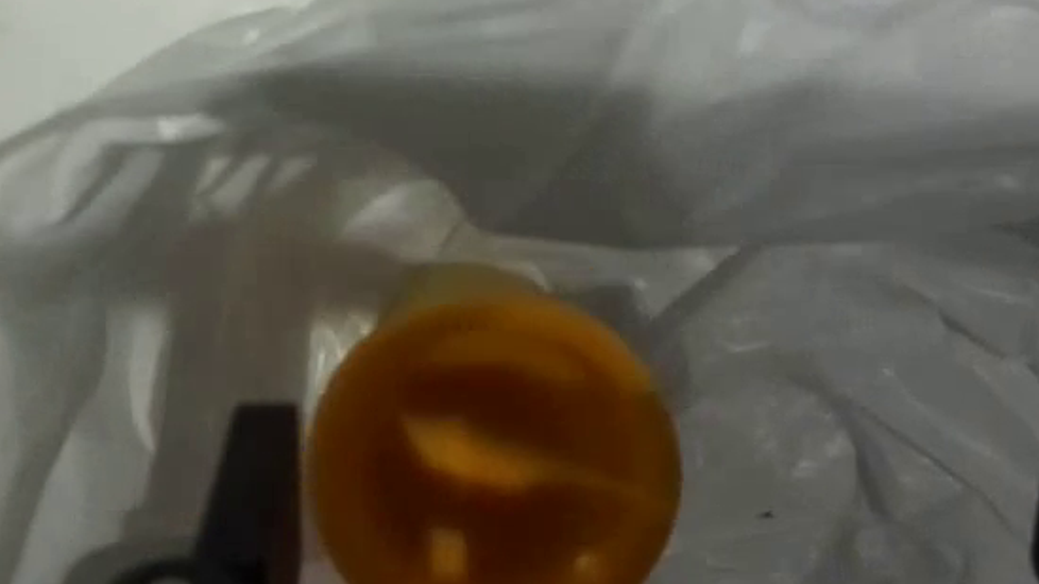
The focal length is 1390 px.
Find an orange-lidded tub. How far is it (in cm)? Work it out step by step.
Position in the image: (493, 473)
Endpoints: (342, 360), (645, 581)
Apparent span = √((645 − 342)² + (581 − 360)²) = 375 px
Real span ≈ 5.1 cm
Depth = focal length × real span ÷ apparent span = 1390 × 5.1 ÷ 375 = 18.9 cm
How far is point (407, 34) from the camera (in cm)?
15.0
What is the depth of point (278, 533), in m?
0.13
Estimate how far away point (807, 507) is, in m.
0.24
